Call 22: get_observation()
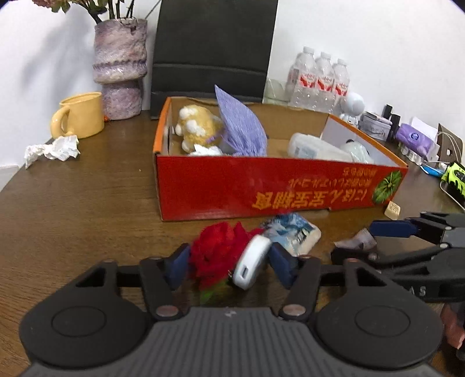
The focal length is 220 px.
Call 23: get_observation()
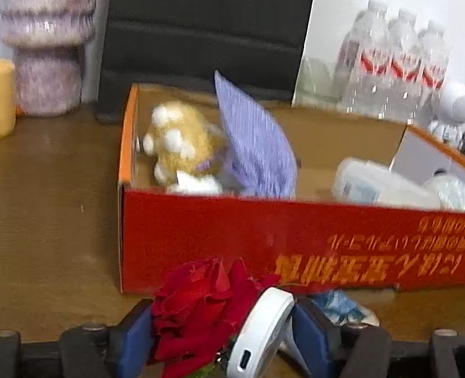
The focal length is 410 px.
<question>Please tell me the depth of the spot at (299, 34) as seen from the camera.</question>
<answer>Approx. 50.4 cm</answer>
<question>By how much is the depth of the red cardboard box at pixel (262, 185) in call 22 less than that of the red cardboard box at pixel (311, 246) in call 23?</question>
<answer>4.0 cm</answer>
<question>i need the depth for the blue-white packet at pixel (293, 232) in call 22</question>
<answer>Approx. 18.3 cm</answer>
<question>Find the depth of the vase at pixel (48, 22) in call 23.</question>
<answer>Approx. 43.5 cm</answer>
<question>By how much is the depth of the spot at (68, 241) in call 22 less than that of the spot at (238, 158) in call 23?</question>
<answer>12.7 cm</answer>
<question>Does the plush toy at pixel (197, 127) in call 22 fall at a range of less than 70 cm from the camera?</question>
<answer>Yes</answer>
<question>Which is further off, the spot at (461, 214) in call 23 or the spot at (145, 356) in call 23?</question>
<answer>The spot at (461, 214) in call 23</answer>
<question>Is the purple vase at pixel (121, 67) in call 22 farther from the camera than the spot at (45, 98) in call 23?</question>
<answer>No</answer>
